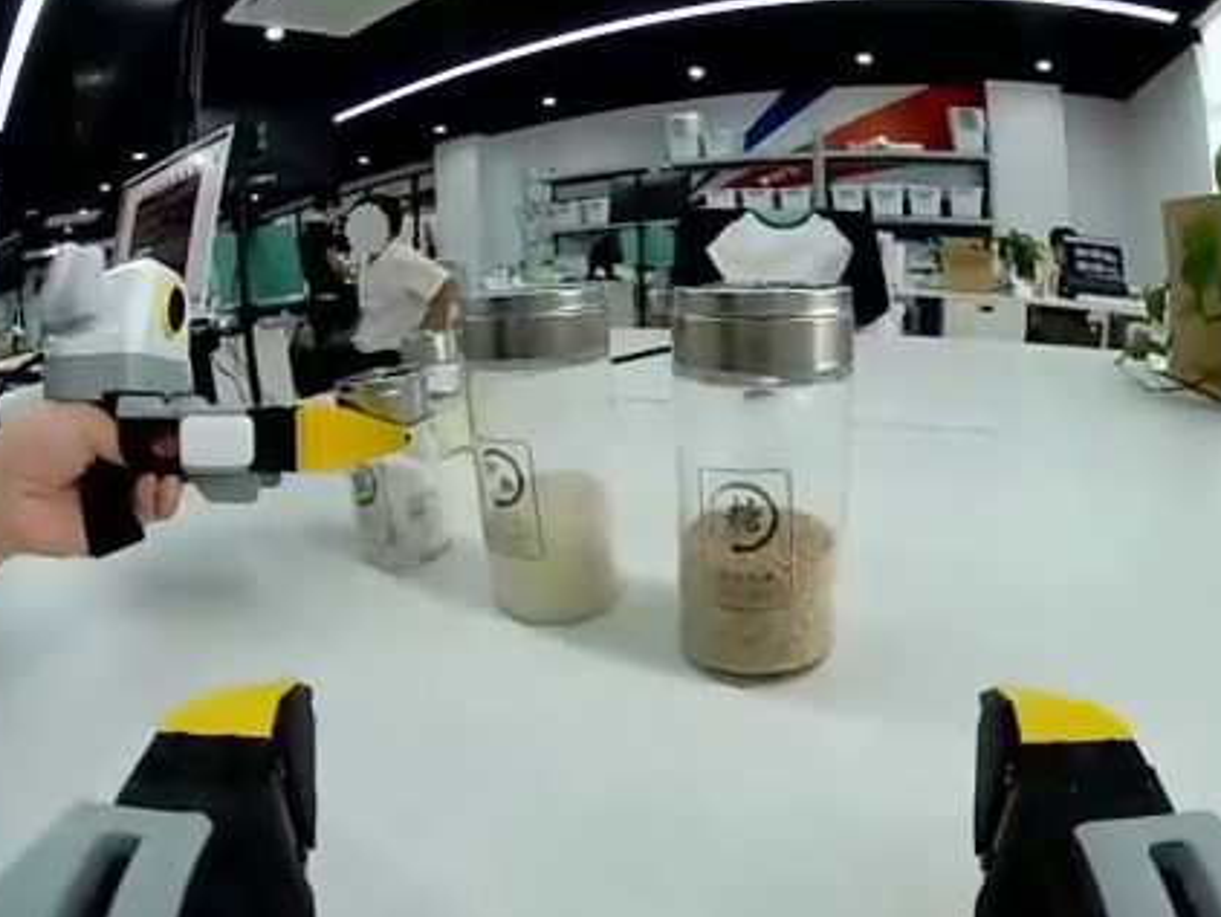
Exchanging the ribbed steel cap at (x=739, y=334) with the seasoning bottle at (x=403, y=525), does the seasoning bottle at (x=403, y=525) travel toward the image's left or right side? Answer in JSON.

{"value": "right"}

A puck slides from the seasoning bottle at (x=403, y=525) horizontally toward the left border of the image. Will it go over the image's central vertical line? Answer in JSON.

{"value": "no"}

By the rule that equal-sized things look smaller with distance, which of two equal-sized objects at these positions would seem largest, the seasoning bottle at (x=403, y=525) or the ribbed steel cap at (x=739, y=334)? Answer in JSON.

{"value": "the ribbed steel cap"}

